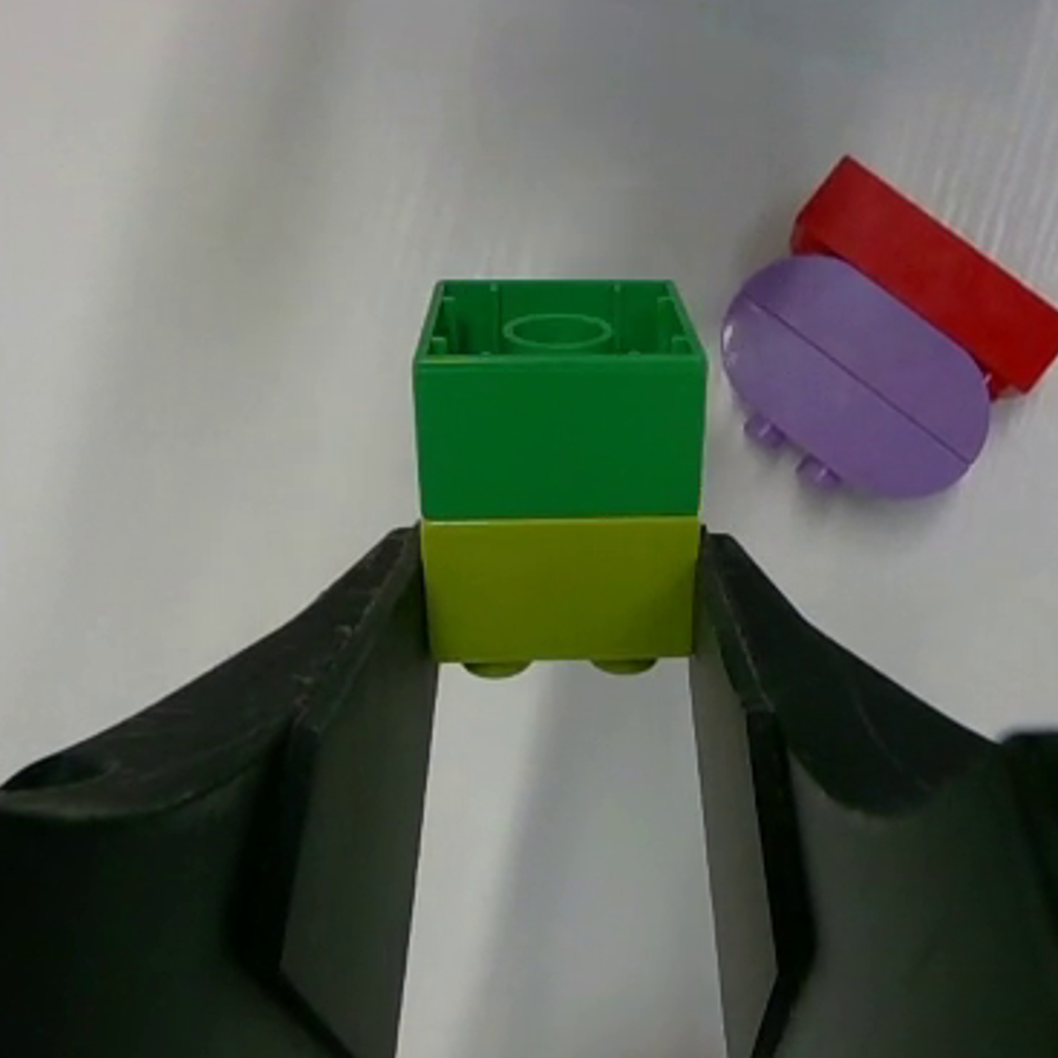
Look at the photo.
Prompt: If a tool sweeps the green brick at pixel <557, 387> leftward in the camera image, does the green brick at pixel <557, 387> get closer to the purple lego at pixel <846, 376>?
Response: no

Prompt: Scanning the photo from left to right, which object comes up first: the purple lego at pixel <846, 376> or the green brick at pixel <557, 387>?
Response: the green brick

